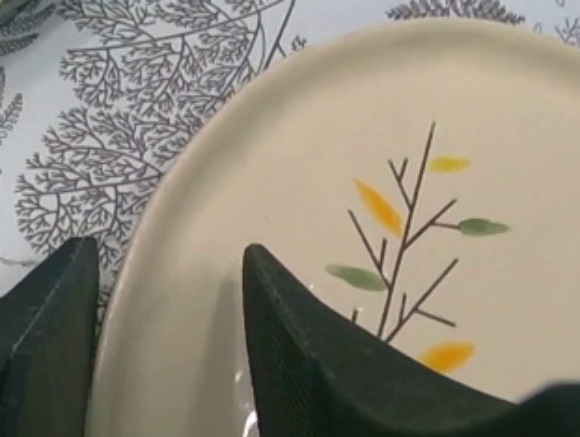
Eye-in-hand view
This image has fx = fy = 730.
(1) Compute the depth of point (452, 142) in camera coordinates. I need it in cm.
Solution: 19.6
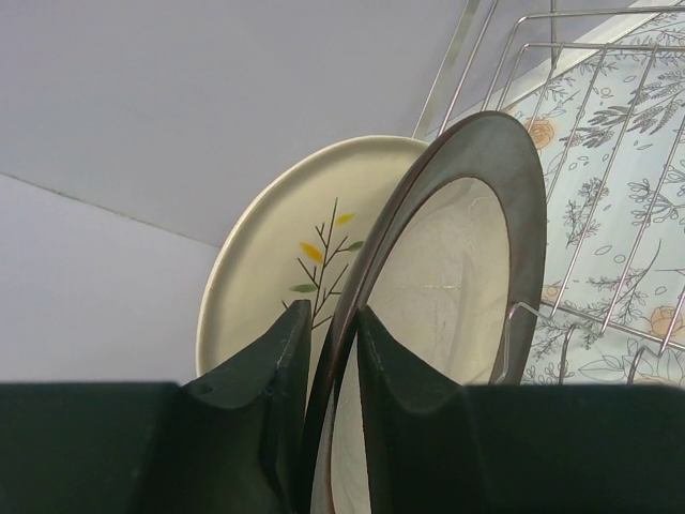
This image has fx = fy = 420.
(2) Compute the depth of point (249, 247) in camera coordinates. I need it in cm.
Solution: 21.0
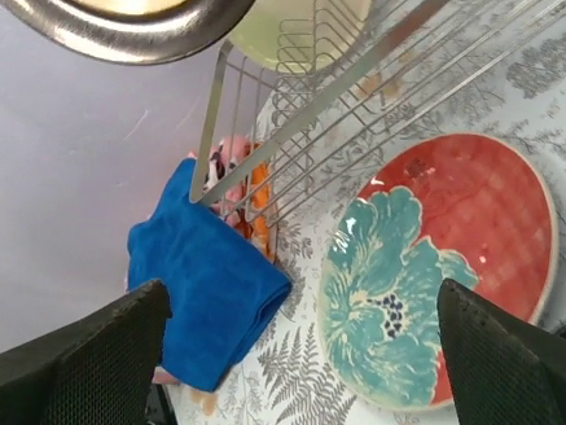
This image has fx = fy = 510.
(3) Compute the depth of point (9, 337) in camera coordinates. I need it in cm.
Solution: 82.5
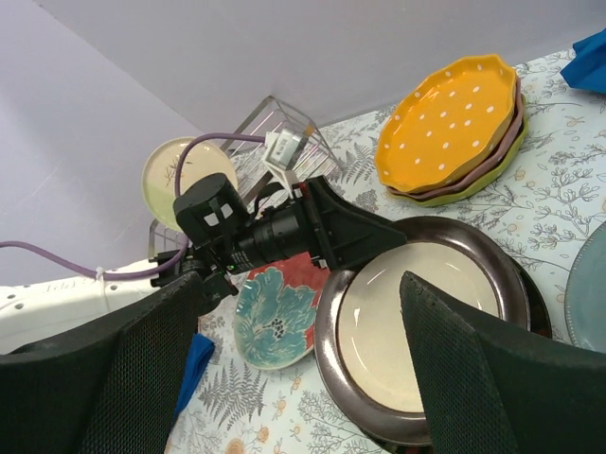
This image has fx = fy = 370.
(4) Compute the depth of point (347, 242) in camera coordinates. I need it in cm.
Solution: 38.9
